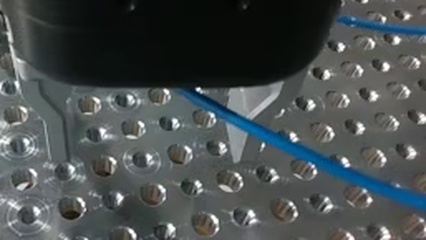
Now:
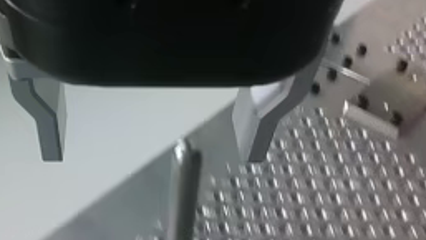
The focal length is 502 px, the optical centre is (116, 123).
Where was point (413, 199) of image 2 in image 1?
out of view
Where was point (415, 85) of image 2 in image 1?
out of view
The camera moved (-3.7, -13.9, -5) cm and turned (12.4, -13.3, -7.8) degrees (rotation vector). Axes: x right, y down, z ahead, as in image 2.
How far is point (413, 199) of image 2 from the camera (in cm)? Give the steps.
In image 1: out of view, so can't triangulate
Depth ≈ 37.4 cm
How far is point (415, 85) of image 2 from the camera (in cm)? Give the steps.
In image 1: out of view, so can't triangulate
Depth ≈ 46.6 cm
